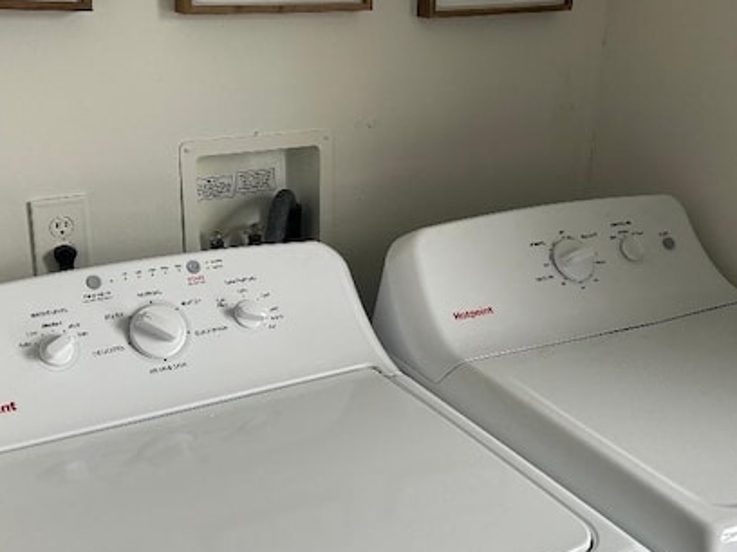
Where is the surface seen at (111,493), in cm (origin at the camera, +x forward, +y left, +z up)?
(83, 24, -20)

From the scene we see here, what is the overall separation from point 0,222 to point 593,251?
807 mm

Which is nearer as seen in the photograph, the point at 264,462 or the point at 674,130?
the point at 264,462

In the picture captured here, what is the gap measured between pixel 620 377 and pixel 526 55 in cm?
64

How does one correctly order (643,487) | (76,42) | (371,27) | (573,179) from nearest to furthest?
(643,487) < (76,42) < (371,27) < (573,179)

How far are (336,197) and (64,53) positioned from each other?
0.46 m

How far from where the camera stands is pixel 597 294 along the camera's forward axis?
1.27 m

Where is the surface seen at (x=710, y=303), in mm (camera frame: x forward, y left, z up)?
(1349, -496, -40)

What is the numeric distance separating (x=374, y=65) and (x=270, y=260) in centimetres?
42

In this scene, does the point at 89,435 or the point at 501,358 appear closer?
the point at 89,435

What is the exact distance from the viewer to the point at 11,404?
921 millimetres

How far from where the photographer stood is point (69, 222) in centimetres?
118

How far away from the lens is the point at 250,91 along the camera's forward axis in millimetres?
1261

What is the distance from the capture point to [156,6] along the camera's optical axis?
115 centimetres

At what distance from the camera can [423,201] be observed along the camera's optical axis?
58.2 inches

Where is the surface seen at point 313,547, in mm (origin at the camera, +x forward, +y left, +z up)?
(764, 47, -228)

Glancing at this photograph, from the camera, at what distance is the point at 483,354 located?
115 cm

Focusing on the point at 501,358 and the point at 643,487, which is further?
the point at 501,358

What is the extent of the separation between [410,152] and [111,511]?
2.67 feet

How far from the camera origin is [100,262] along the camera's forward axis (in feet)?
3.99

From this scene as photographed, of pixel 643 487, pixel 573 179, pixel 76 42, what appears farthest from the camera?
pixel 573 179

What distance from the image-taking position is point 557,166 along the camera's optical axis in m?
1.60

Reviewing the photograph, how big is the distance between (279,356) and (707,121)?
0.79m
